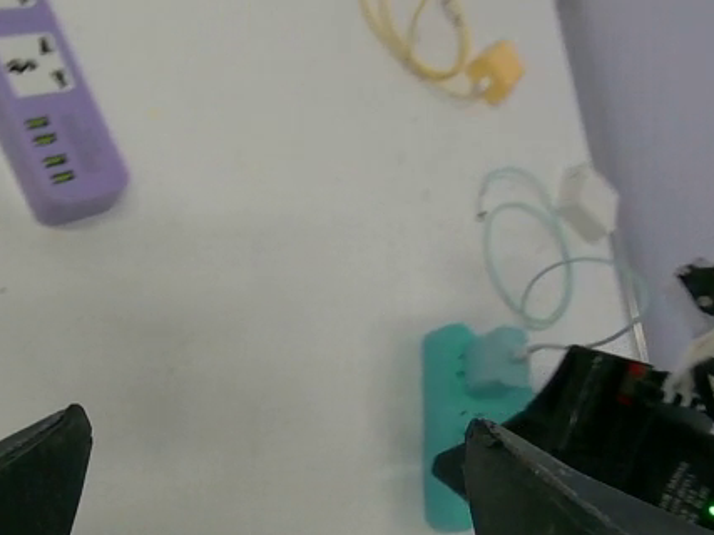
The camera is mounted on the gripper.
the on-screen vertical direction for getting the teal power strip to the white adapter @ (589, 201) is up
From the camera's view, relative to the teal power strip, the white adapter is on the right.
